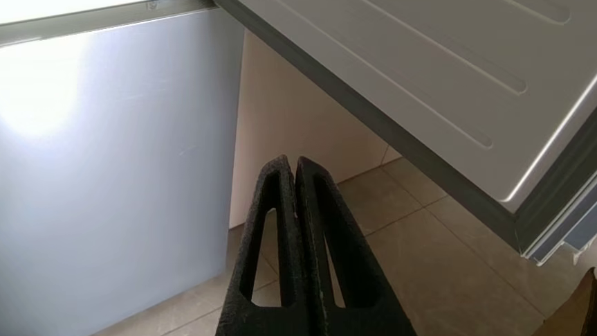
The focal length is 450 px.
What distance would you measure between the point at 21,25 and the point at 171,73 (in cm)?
22.6

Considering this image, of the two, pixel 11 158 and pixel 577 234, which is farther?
pixel 11 158

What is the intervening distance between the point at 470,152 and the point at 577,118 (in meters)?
0.087

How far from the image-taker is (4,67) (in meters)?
0.566

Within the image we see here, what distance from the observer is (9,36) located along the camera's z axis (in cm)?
57.0

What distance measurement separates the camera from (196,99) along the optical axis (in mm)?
800

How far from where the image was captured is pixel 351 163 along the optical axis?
1437 millimetres

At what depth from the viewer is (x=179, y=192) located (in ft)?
3.024

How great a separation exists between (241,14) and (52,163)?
1.259 ft

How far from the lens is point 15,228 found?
0.724 meters

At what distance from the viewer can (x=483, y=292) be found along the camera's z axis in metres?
1.398

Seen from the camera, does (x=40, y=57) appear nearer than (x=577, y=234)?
No

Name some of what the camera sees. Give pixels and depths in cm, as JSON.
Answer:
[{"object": "bottom fridge panel", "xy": [39, 163], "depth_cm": 67.8}]

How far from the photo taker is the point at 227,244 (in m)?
1.262

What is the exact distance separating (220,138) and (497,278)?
3.365 ft

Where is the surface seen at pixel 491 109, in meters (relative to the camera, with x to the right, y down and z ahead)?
(0.152, -0.046, 0.377)

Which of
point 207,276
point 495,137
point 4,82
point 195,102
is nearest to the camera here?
point 495,137

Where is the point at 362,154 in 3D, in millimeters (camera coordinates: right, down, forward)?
(194, -40, 1447)
